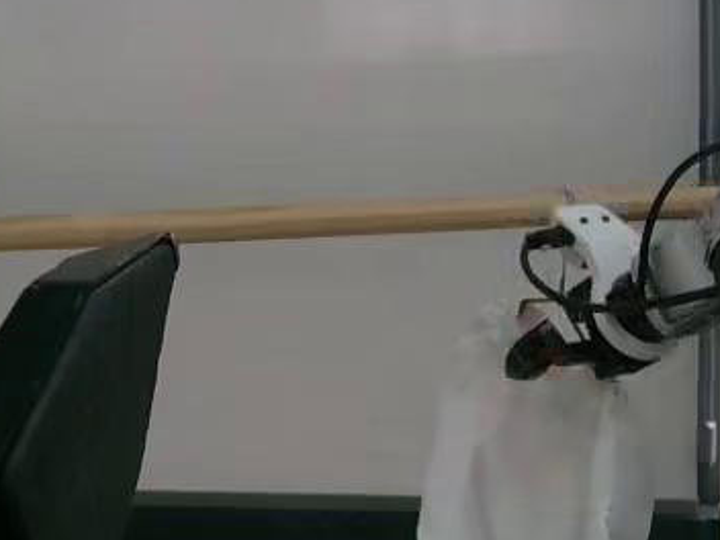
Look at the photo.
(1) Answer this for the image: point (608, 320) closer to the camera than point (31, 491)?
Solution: no
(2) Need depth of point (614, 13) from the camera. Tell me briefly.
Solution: Roughly 90.5 centimetres.
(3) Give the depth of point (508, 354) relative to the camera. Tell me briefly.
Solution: About 53.6 centimetres from the camera.
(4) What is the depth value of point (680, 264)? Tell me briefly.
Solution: 45.0 centimetres or so.
